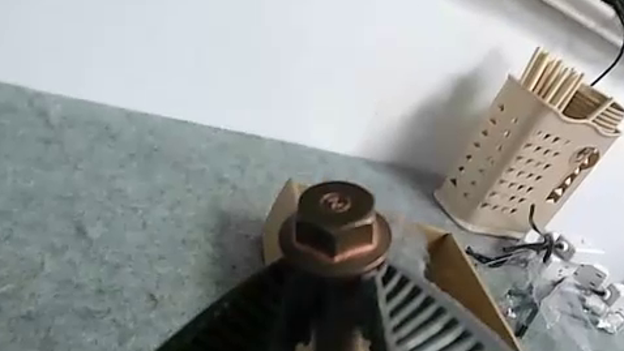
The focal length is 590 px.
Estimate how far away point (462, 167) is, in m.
0.655
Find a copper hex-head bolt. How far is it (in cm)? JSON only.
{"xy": [336, 236], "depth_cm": 10.8}
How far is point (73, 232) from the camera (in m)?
0.335
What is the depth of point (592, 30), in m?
0.732
